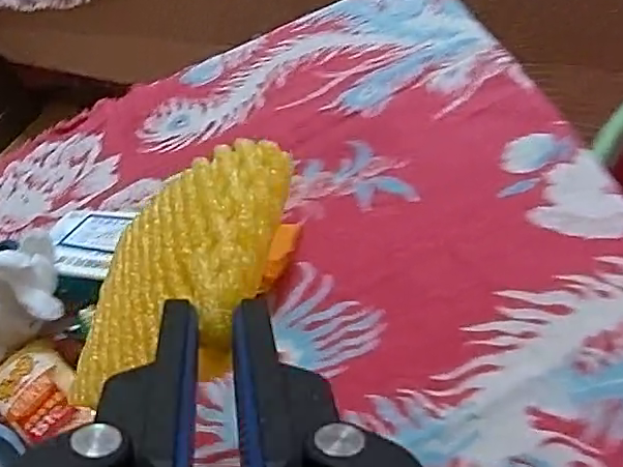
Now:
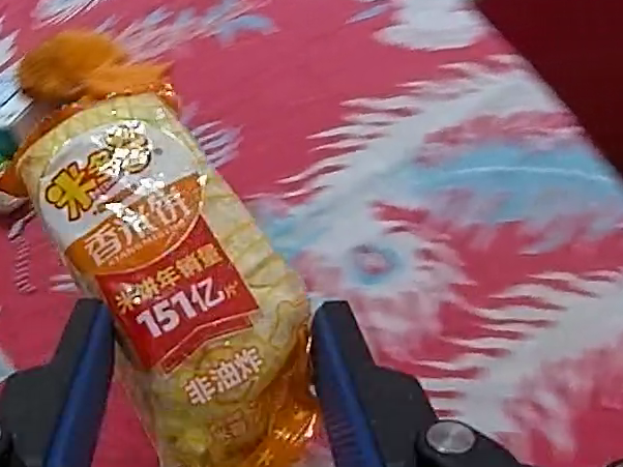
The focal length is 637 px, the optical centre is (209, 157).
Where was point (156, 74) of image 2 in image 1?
[286, 234]
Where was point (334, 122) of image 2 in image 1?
[487, 315]
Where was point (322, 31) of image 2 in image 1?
[469, 205]
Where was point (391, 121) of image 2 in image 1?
[547, 319]
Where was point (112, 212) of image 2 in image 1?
out of view
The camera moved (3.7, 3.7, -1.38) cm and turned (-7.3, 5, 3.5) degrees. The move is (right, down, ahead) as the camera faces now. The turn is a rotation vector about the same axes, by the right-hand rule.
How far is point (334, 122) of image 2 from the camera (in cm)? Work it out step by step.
In image 1: (487, 315)
Lens distortion: too large to triangulate
Estimated depth ≈ 23.4 cm
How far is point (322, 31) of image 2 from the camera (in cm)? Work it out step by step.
In image 1: (469, 205)
Lens distortion: too large to triangulate
Estimated depth ≈ 27.2 cm
